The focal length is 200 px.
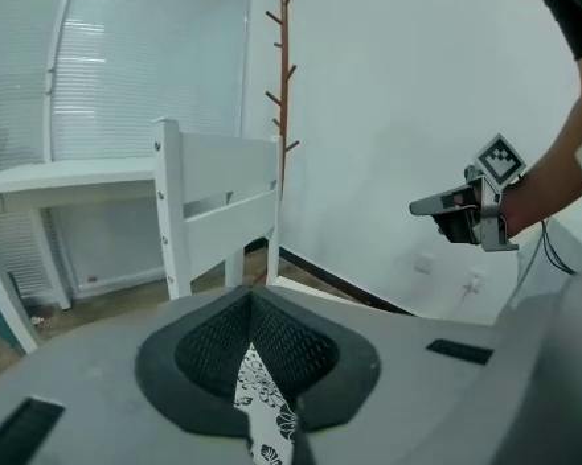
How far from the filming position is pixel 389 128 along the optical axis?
2.848ft

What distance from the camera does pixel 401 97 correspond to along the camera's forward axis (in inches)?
30.74

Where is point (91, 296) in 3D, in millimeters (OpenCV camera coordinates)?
(-1042, 422, 767)

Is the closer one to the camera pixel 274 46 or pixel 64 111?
pixel 64 111

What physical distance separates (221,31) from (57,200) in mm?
1226

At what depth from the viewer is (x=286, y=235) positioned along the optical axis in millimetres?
1462

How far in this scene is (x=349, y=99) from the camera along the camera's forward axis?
3.041 feet

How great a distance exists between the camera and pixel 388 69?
75.9 cm

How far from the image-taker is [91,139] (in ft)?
1.750

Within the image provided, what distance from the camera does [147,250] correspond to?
95.5 cm

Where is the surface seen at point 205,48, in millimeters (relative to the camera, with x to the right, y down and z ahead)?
(-423, -1002, 728)

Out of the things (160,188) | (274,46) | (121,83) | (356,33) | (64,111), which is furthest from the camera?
(274,46)

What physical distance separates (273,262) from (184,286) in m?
0.352

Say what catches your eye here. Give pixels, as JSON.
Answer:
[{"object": "cushion", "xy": [267, 414]}]

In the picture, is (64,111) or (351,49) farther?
(351,49)

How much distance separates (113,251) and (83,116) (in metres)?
0.697

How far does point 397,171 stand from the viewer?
2.996 ft

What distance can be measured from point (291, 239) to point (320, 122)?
0.801 metres
